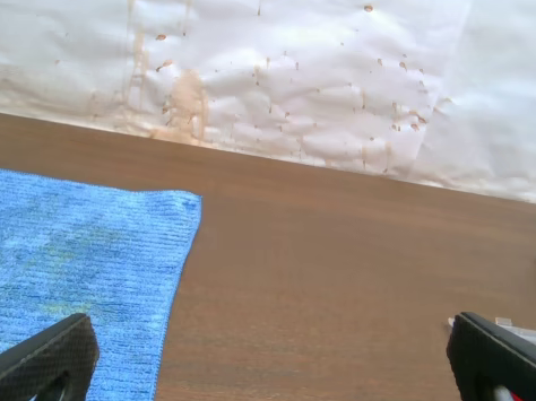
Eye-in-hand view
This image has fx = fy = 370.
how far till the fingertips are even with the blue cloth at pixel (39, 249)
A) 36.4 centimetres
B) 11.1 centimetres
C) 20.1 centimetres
C) 20.1 centimetres
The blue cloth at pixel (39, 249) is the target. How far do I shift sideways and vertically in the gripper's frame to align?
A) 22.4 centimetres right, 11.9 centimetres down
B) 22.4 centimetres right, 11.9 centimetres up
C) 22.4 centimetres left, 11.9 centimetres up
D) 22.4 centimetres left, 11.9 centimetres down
D) 22.4 centimetres left, 11.9 centimetres down
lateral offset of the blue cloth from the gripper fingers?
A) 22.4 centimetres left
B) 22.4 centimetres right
A) 22.4 centimetres left
